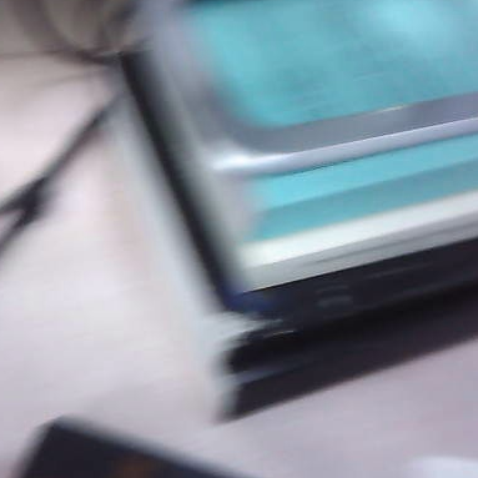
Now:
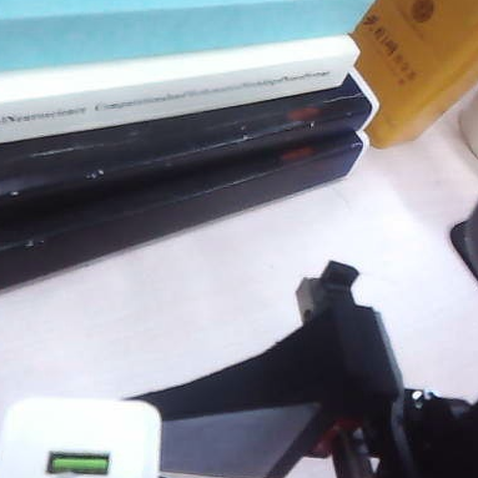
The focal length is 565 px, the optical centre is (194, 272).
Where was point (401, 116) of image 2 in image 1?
out of view
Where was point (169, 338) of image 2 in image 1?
out of view
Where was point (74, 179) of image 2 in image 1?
[416, 292]
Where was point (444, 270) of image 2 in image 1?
out of view
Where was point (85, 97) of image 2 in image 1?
[428, 228]
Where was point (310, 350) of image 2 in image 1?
out of view
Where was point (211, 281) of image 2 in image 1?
out of view
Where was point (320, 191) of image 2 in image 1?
out of view
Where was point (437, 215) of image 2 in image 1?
out of view
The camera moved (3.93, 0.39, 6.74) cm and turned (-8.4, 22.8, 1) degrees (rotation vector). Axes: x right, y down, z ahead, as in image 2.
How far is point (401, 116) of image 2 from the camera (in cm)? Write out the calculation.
Same point in image 1: out of view, so can't triangulate
Estimated depth ≈ 36.1 cm
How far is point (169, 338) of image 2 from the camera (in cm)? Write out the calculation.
Same point in image 1: out of view, so can't triangulate
Estimated depth ≈ 25.4 cm
